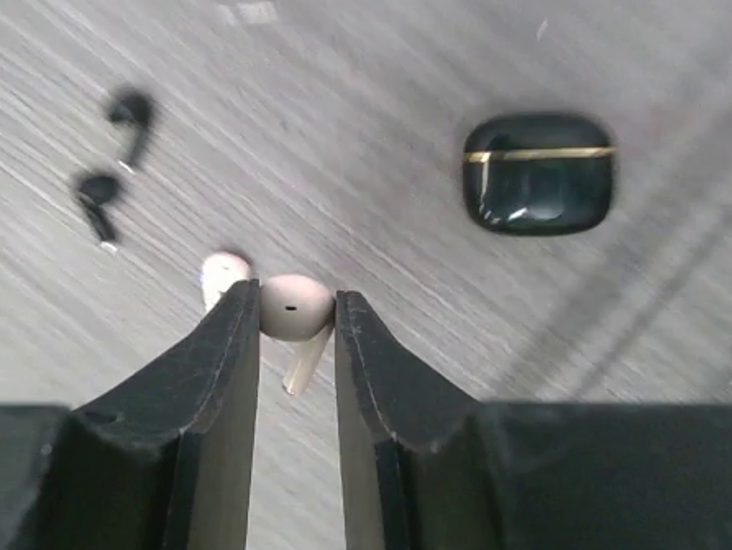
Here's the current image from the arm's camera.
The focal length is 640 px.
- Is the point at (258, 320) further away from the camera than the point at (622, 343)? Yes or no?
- no
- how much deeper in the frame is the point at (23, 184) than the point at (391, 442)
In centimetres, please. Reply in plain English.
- Estimated 18.8 centimeters.
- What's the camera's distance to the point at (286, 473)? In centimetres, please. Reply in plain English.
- The camera is 26.9 centimeters from the point at (286, 473).
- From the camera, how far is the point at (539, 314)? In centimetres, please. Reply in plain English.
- 25.5 centimeters or so.
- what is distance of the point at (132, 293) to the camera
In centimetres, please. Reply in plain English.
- The point at (132, 293) sits about 25.8 centimeters away.
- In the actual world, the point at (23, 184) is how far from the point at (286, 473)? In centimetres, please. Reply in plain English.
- 16.2 centimeters or so.
